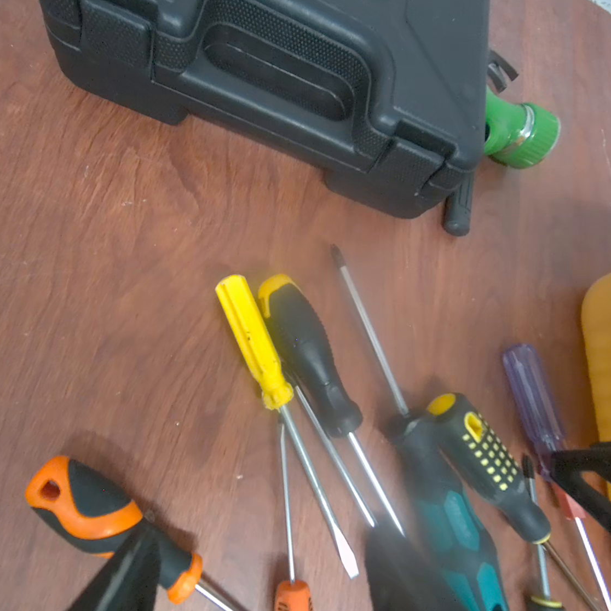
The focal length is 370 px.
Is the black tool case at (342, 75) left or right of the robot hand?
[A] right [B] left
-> A
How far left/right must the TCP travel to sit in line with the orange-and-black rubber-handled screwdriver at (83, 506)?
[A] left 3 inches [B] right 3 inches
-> A
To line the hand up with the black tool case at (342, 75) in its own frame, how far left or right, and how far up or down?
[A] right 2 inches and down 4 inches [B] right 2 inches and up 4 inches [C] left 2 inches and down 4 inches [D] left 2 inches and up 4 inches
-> B
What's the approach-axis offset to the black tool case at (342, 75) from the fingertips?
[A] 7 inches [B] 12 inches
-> A
